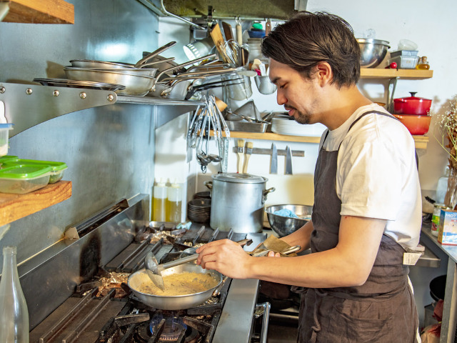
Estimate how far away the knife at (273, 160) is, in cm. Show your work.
Edge pixels: (274, 143), (272, 174)
True size across the view ~ 19.4 cm
Size in the image = sqrt((274 - 272)**2 + (174 - 143)**2) = 31 px
Focal length ~ 430 px
Depth = focal length * true size / size in the image = 430 * 19.4 / 31 = 269.1 cm
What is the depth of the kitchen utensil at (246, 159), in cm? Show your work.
Edge pixels: (249, 141), (245, 173)
True size across the view ~ 20.1 cm
Size in the image = sqrt((249 - 245)**2 + (173 - 141)**2) = 32 px
Depth = focal length * true size / size in the image = 430 * 20.1 / 32 = 270.1 cm
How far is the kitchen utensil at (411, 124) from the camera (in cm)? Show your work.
Edge pixels: (393, 115), (431, 117)
True size across the view ~ 21.3 cm
Size in the image = sqrt((431 - 393)**2 + (117 - 115)**2) = 38 px
Depth = focal length * true size / size in the image = 430 * 21.3 / 38 = 241.0 cm
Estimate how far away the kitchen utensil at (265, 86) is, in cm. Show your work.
Edge pixels: (256, 85), (275, 85)
True size across the view ~ 11.2 cm
Size in the image = 275 - 256 = 19 px
Depth = focal length * true size / size in the image = 430 * 11.2 / 19 = 253.5 cm
